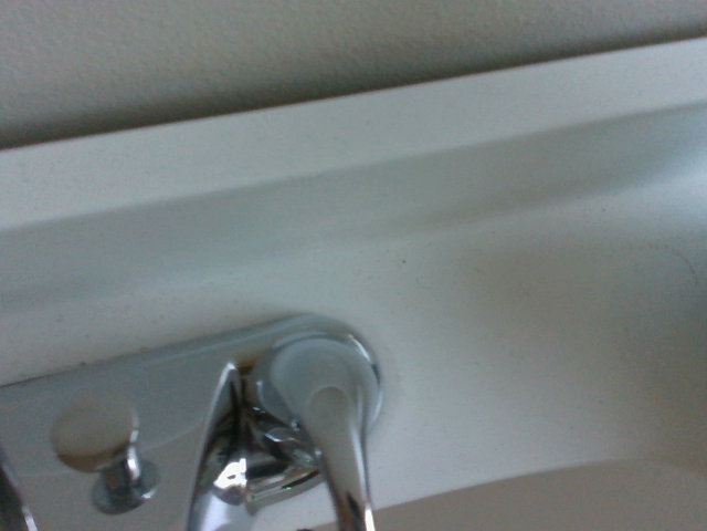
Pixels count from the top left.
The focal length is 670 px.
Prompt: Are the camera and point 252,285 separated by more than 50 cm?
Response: No.

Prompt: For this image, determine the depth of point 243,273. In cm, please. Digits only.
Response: 22.5

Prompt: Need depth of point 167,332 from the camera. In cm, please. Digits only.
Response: 21.8

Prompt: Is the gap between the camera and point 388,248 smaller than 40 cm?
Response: Yes.

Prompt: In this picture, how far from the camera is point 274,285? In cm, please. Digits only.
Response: 22.6

